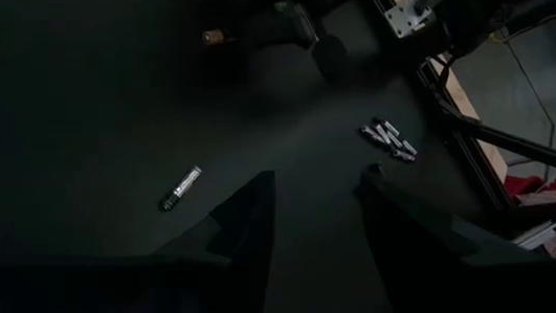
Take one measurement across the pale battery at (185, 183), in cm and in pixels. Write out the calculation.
True size ≈ 4.6 cm
Edges: (162, 210), (199, 168)
Size in the image = sqrt((199 - 162)^2 + (210 - 168)^2) = 56 px
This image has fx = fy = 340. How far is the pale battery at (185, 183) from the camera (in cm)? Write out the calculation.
Distance = focal length * true size / size in the image = 340 * 4.6 / 56 = 27.9 cm
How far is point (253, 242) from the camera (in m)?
0.071
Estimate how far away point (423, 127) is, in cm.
57.9
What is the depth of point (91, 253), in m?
0.237
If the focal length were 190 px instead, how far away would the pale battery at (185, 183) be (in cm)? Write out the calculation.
Distance = focal length * true size / size in the image = 190 * 4.6 / 56 = 15.6 cm
